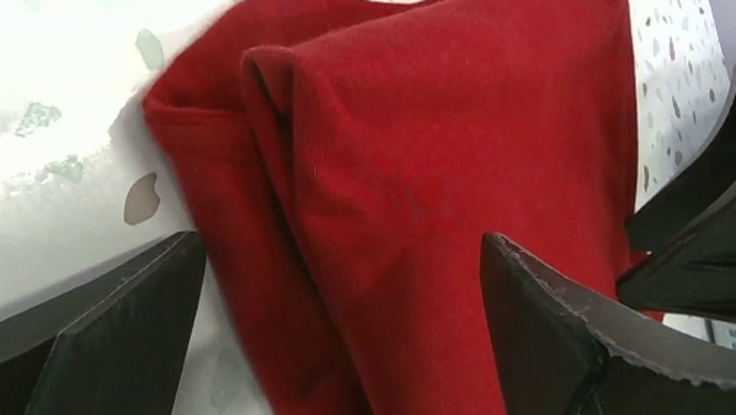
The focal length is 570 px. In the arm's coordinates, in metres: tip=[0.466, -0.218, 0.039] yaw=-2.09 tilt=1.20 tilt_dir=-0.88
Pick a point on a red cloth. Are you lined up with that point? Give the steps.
Red cloth: at (349, 139)
Where the gripper would land if lowered vertically: (335, 245)
Offset right in the picture ~ -0.003 m
Offset up in the picture ~ 0.027 m
Picture right, in the arm's axes = (cos(yaw), sin(yaw)) = (cos(-2.09), sin(-2.09)) = (-0.496, -0.868)
Picture up, in the arm's axes = (-sin(yaw), cos(yaw)) = (0.868, -0.496)
Move = offset right * picture right + offset up * picture up = -0.003 * (-0.496, -0.868) + 0.027 * (0.868, -0.496) = (0.025, -0.011) m
New position = tip + move = (0.466, -0.218) + (0.025, -0.011) = (0.491, -0.229) m
Distance to move = sqrt(0.025**2 + (-0.011)**2) = 0.027 m
Lined up (within 0.02 m)? 0.027 >= 0.02, so no
